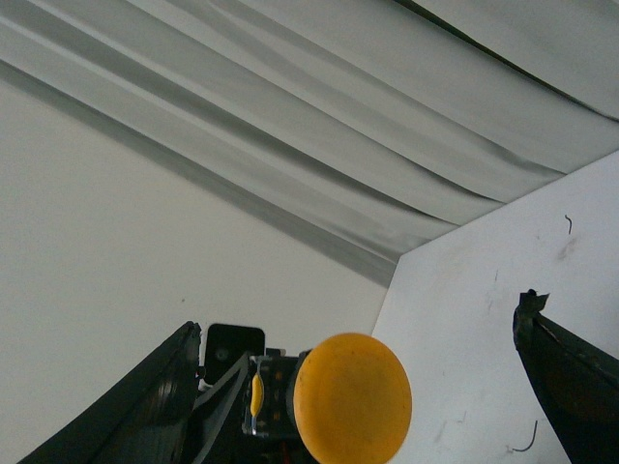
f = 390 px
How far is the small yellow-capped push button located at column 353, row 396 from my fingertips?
19 mm
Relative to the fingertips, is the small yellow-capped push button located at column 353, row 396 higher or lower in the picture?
lower
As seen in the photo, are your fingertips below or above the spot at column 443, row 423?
above
